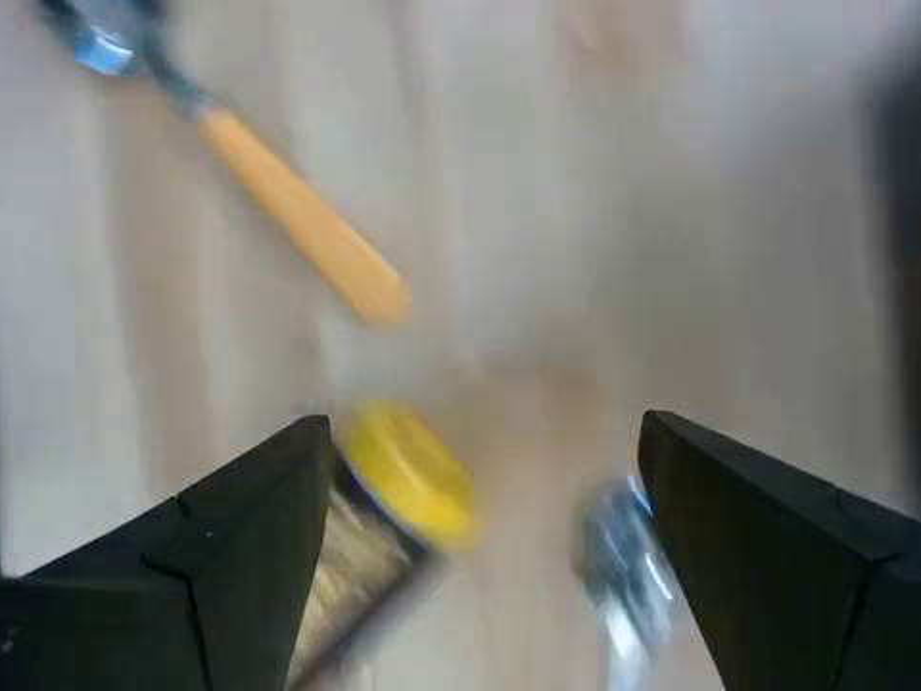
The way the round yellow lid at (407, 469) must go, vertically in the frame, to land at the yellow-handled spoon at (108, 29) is up.
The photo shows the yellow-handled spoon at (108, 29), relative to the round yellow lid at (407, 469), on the left.
